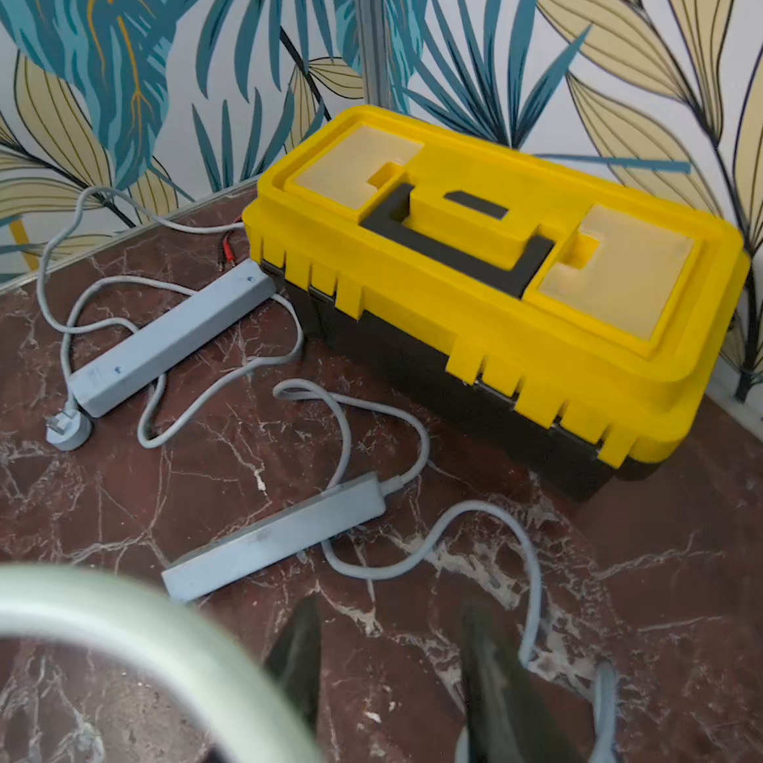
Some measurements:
Sideways adjustment for the yellow toolbox near (483, 283), in mm? Leave out the unit. Use signs: + is right. Answer: 60
What's the camera's distance to the yellow toolbox near (483, 283), in mm? Leave out the unit. Answer: 284
How far above or below the gripper's pointing line is the yellow toolbox near (483, 283) in the wrist camera image, in mm? Leave out the unit. Positive means down. Answer: -5
